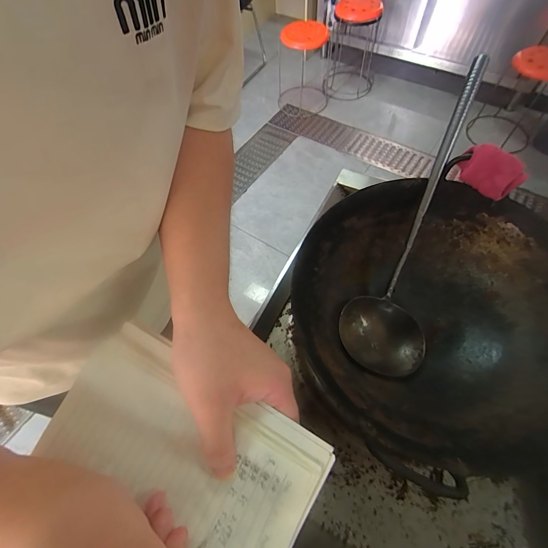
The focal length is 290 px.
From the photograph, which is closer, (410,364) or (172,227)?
(172,227)

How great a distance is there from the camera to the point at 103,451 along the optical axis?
22.0 centimetres

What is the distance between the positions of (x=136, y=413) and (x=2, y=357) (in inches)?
6.29

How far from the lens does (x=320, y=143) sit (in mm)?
1894

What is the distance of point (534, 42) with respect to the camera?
1.574m

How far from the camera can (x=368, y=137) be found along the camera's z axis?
6.168 feet

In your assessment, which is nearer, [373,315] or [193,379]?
[193,379]

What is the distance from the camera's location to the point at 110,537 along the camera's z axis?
0.518 feet

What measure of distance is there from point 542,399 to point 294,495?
14.19 inches

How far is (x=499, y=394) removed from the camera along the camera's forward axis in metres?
0.394

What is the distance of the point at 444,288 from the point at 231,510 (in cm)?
46.6

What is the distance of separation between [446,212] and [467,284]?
128mm

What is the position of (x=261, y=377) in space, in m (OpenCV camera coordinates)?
(-0.009, 0.077, 0.215)

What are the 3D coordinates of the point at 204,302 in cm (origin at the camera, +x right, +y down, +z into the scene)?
(-5.3, 2.2, 22.3)

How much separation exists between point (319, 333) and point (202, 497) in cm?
25.1

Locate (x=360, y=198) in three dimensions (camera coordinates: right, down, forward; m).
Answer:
(0.140, -0.122, 0.471)

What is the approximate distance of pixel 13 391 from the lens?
0.357 m

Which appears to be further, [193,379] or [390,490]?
[390,490]

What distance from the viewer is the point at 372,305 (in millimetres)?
474

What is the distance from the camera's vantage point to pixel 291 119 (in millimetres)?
2071

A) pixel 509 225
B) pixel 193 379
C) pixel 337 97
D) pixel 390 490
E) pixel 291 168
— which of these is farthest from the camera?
pixel 337 97

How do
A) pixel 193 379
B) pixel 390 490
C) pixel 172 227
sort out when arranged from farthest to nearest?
pixel 390 490 → pixel 172 227 → pixel 193 379

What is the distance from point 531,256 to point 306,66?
2.452 m
